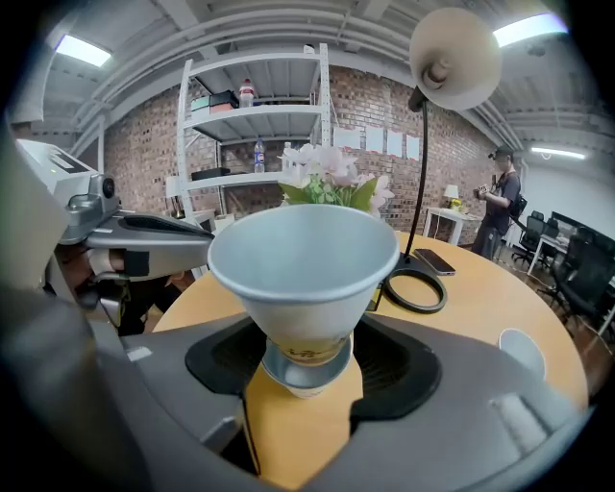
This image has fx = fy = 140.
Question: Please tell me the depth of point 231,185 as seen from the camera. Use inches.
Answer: 51.9 in

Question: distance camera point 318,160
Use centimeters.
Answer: 17.9 cm

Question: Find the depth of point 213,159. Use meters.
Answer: 1.199 m

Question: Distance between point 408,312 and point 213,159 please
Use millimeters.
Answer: 1811 mm

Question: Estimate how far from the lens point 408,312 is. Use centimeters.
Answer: 21.3 cm

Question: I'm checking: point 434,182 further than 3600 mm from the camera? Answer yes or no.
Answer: No

